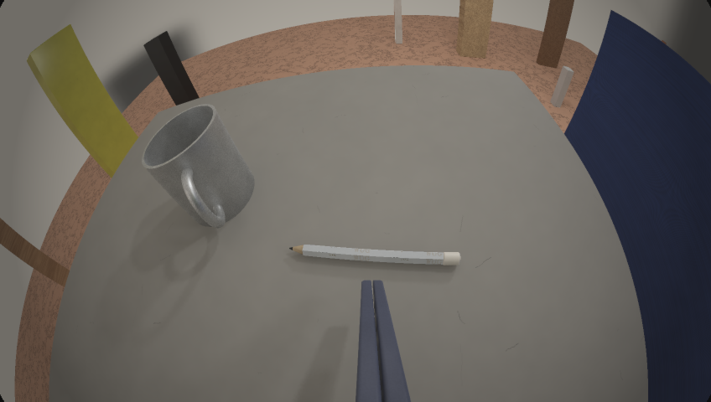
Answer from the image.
Query: How far away does the pencil at [379, 255] sit from the point where this was shot? A rough figure will do.
Result: About 0.19 meters.
Query: Less than 0.4 meters from the camera: is that where the mug at [203, 162] is? True or false?
Result: True.
Query: How much distance separates the camera from the surface at [386, 286]? A rough figure will do.
Result: Approximately 0.19 meters.
Query: Measured from the camera, is the surface at [272, 313] farther than the surface at [608, 70]? True or false?
Result: False.
